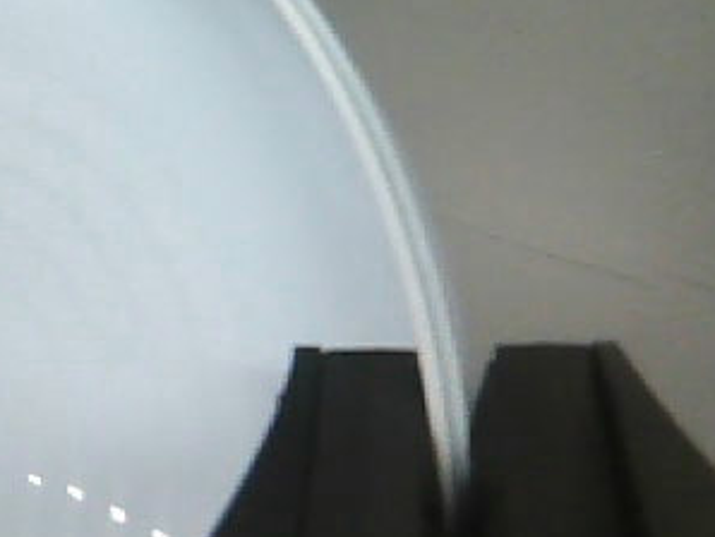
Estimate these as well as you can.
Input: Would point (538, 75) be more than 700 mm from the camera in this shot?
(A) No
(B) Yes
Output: B
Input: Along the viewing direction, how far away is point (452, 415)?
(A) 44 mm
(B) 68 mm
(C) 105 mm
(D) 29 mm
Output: C
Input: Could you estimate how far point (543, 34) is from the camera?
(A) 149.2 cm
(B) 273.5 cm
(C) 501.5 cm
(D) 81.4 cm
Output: A
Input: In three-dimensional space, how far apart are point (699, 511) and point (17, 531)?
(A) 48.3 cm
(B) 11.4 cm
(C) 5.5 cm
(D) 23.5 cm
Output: B
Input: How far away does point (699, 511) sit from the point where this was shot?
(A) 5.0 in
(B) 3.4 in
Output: B
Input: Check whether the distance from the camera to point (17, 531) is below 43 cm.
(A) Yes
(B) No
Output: A
